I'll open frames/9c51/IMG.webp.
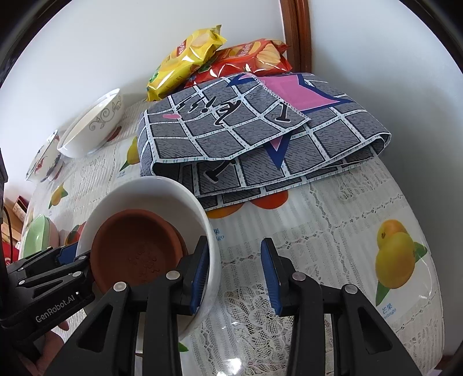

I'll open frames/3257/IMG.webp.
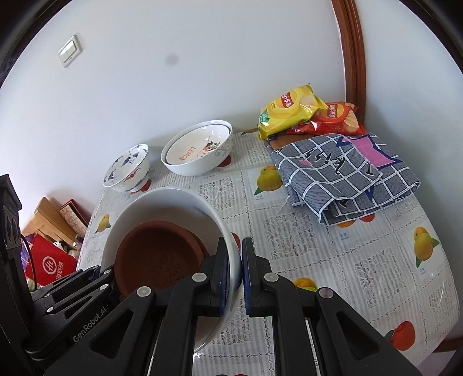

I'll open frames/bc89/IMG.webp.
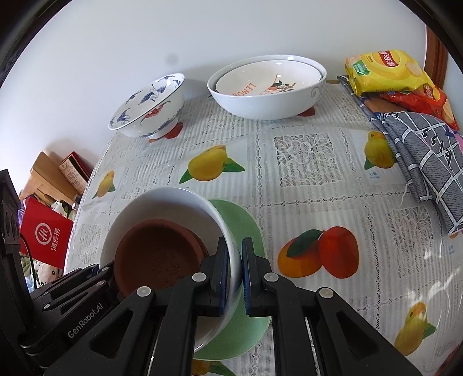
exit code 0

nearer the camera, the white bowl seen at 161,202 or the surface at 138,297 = surface at 138,297
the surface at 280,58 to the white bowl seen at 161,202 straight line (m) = 0.344
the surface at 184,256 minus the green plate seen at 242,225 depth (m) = -0.025
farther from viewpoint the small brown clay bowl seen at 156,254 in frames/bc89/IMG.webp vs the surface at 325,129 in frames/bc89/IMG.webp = surface at 325,129 in frames/bc89/IMG.webp
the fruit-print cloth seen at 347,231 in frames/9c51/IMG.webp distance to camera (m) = 0.129
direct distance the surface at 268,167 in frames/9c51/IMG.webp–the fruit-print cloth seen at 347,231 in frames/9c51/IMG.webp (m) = 0.091
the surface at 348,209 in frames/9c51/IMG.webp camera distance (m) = 0.139
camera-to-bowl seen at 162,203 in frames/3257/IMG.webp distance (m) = 0.137
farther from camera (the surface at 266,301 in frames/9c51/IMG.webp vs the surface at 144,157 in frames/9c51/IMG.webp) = surface at 144,157 in frames/9c51/IMG.webp
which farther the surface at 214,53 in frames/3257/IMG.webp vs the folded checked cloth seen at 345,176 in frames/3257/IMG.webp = surface at 214,53 in frames/3257/IMG.webp
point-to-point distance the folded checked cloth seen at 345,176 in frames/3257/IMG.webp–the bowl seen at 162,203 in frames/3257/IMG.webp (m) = 0.295
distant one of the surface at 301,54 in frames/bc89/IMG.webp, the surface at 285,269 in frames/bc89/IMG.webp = surface at 301,54 in frames/bc89/IMG.webp
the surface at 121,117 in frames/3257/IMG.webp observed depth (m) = 0.440
